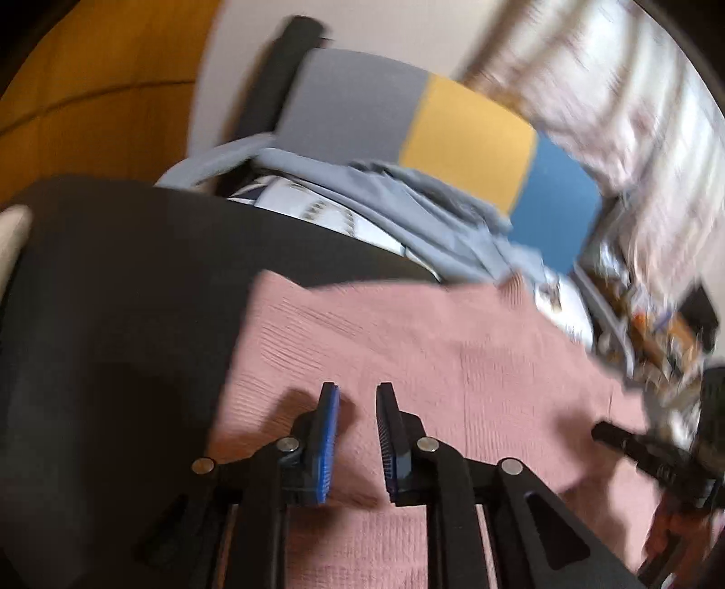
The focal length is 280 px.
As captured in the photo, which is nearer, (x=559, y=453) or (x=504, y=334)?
(x=559, y=453)

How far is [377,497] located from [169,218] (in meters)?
0.330

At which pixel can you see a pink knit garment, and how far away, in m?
[453, 354], 0.201 m

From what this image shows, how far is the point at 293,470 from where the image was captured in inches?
2.77

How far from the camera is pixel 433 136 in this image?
651 millimetres

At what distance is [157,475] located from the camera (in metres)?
0.099

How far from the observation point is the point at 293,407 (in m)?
0.131

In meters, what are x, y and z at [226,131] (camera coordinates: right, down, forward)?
(-0.557, -0.786, 0.902)

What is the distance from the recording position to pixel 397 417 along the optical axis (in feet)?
0.302

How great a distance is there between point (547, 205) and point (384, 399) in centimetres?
95.2

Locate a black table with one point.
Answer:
(113, 295)

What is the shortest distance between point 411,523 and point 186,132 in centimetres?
143.9

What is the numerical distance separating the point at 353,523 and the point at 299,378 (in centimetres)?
8.0

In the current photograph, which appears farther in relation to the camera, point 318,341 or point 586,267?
point 586,267

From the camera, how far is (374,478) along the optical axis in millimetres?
118

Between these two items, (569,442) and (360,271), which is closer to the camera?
(569,442)

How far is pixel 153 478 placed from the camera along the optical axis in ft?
0.319

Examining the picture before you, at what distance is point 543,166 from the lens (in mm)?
657

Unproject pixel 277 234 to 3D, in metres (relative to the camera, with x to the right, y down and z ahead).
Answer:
(-0.087, -0.088, 0.284)
